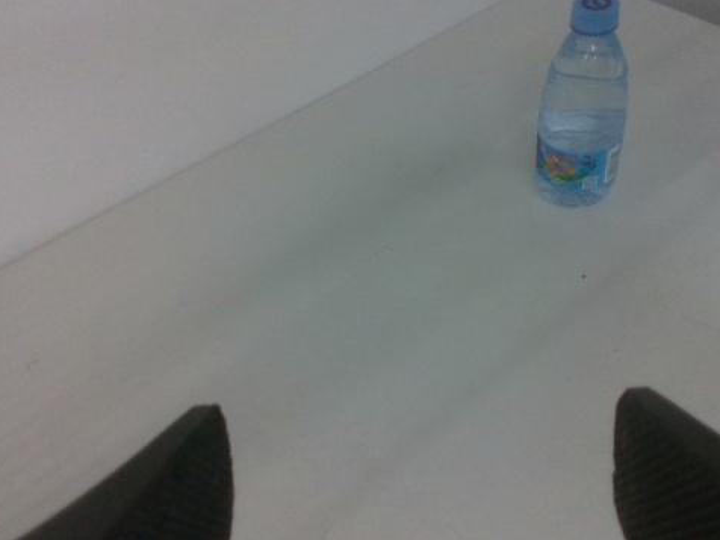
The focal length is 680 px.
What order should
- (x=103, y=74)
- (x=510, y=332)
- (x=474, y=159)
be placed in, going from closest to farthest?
(x=510, y=332) → (x=103, y=74) → (x=474, y=159)

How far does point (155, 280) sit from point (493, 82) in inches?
15.44

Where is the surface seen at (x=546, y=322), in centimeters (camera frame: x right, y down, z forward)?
(13.4, 3.8, 48.5)

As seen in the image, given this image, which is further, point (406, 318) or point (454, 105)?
point (454, 105)

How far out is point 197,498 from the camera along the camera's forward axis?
0.344 ft

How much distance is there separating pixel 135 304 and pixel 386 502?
276 mm

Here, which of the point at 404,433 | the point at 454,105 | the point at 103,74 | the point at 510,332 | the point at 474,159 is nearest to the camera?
the point at 404,433

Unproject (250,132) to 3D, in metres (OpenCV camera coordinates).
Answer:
(-0.107, -0.135, 0.682)

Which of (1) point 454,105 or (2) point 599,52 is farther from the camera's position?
(1) point 454,105

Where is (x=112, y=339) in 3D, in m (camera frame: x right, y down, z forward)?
(-0.192, 0.054, 0.550)

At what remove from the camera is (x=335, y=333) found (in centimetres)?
51.4

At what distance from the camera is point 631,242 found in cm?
52.3

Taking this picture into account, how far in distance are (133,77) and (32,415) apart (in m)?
0.276

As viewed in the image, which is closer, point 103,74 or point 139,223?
point 103,74

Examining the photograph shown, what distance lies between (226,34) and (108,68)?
105 mm

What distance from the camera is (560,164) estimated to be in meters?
0.523

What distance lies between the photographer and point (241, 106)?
2.167 feet

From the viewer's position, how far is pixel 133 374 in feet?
1.713

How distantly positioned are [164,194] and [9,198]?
0.435 ft

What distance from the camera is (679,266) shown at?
0.499 m

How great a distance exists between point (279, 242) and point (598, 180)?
26.8cm

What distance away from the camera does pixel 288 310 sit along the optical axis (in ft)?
1.766

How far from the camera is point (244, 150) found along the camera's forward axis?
69.8cm
